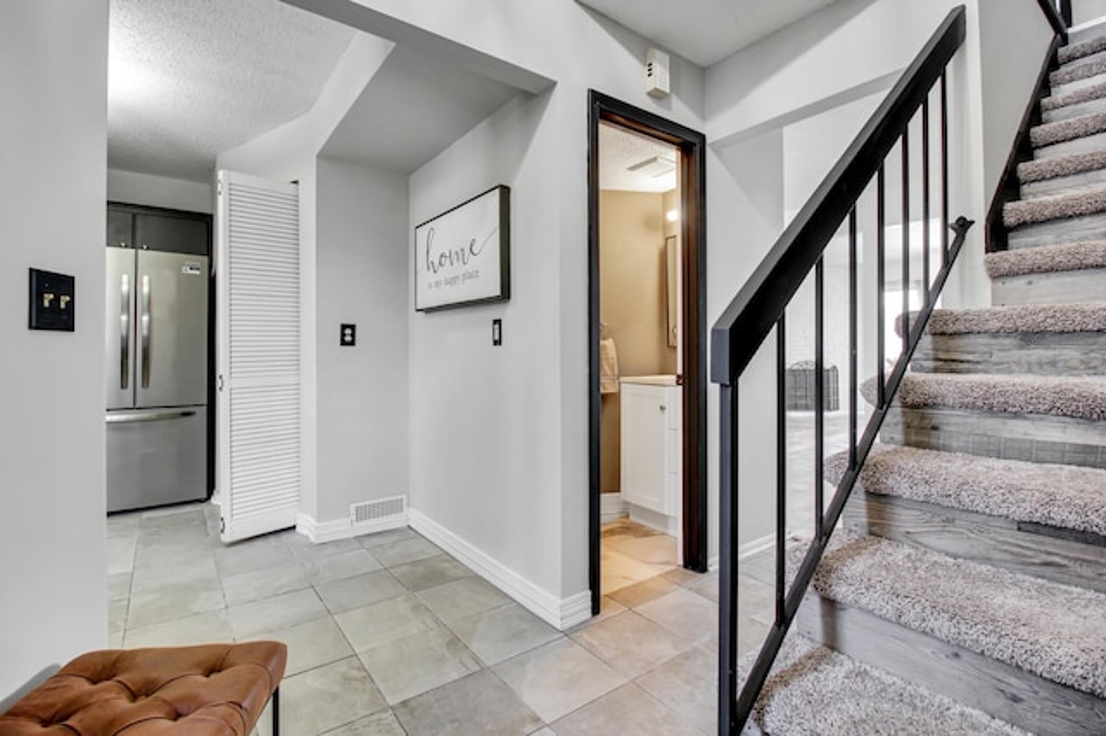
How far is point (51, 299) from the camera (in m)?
1.123
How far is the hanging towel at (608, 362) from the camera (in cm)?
366.0
